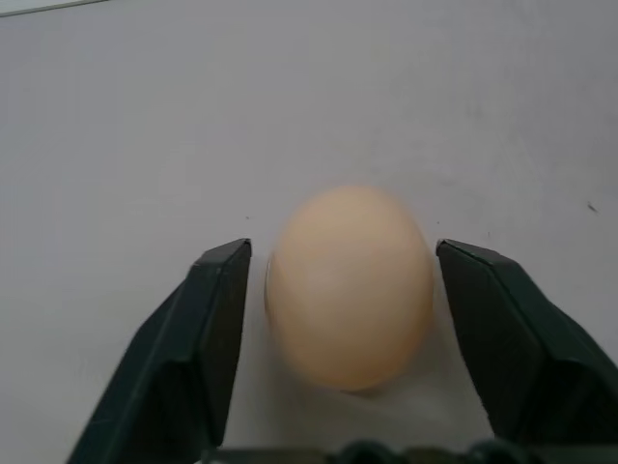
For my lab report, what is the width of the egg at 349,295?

3.8 cm

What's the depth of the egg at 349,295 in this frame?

7.8 cm

